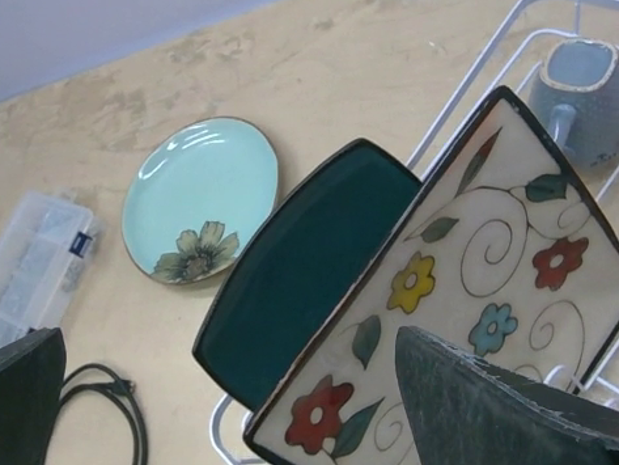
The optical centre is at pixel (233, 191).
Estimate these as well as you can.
What are the components, in centimetres, of the vector that starts at the fingertips and ends at the grey-blue mug? Use camera axes x forward, y right, z up.
(21.9, 22.7, 9.6)

